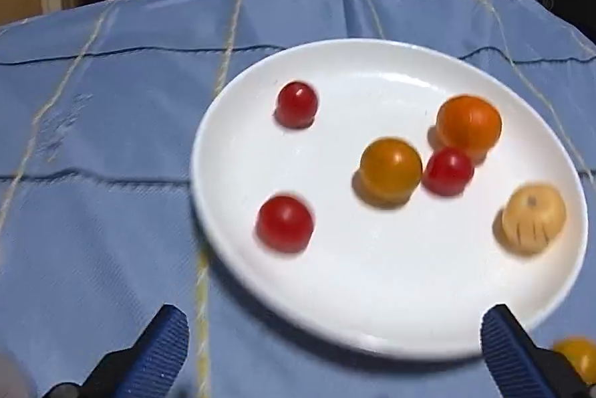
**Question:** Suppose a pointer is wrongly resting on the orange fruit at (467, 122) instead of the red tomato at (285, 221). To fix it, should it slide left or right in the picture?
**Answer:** left

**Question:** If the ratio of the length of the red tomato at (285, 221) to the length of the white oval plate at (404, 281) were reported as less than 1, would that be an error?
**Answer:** no

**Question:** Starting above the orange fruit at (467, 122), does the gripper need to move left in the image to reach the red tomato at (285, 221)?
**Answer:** yes

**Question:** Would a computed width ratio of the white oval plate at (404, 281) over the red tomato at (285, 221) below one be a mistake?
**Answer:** yes

